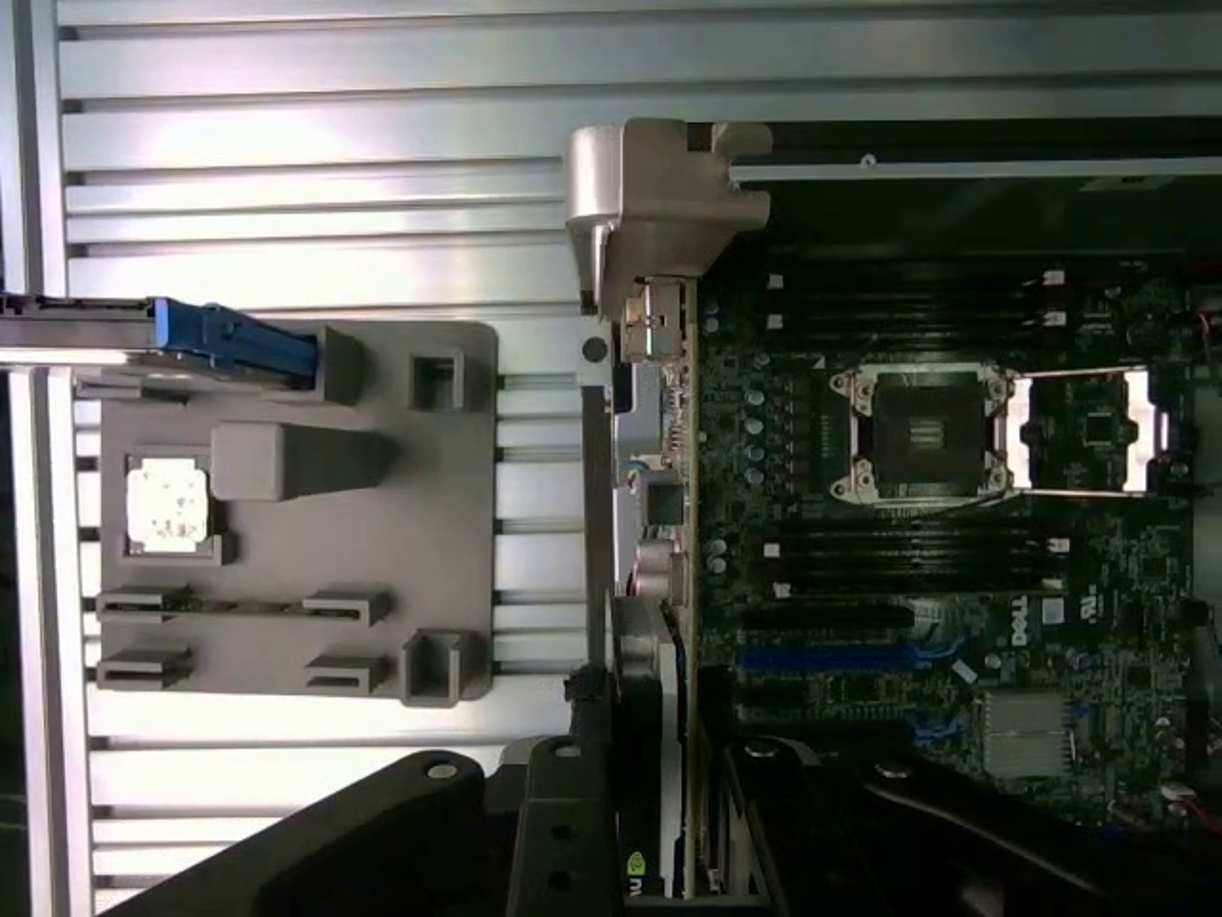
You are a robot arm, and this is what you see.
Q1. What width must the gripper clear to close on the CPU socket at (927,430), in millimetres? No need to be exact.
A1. 78 millimetres.

